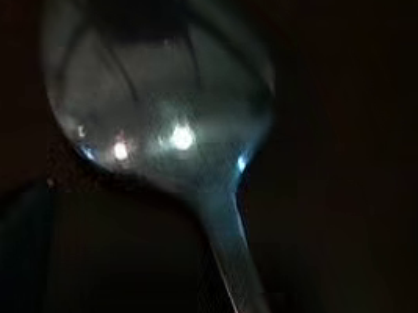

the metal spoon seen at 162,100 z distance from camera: 0.106 metres.
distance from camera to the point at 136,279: 0.107 metres.
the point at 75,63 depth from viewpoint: 0.110 metres.
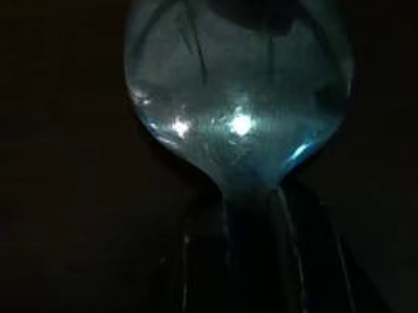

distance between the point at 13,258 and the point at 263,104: 0.044 metres.
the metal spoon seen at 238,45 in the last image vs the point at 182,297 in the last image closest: The point at 182,297 in the last image.
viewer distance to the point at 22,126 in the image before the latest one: 0.120 metres.
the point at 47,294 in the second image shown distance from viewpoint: 0.095 metres.
